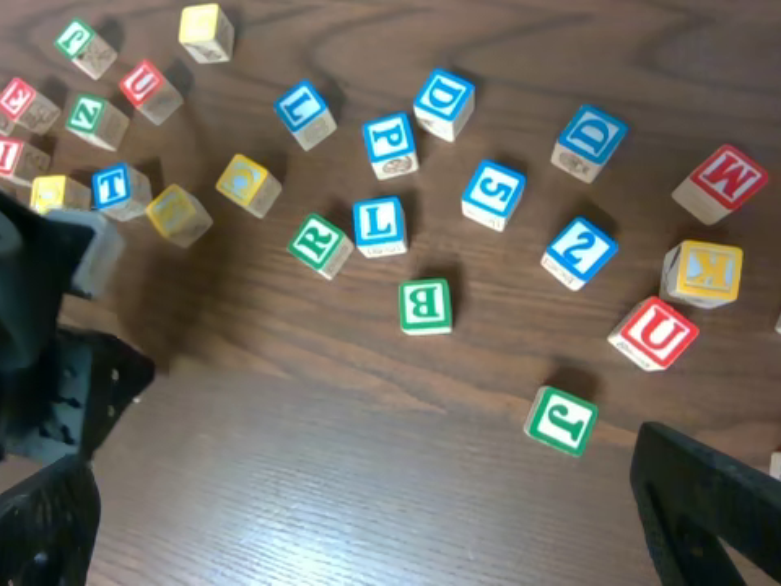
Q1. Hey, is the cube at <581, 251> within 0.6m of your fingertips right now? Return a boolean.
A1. True

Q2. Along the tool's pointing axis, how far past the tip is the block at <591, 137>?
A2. 10.1in

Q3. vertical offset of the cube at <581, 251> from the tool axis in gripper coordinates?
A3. 1.4in down

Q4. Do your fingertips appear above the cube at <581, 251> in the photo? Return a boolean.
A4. False

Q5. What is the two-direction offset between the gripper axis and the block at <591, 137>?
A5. 5.8in to the right and 0.9in up

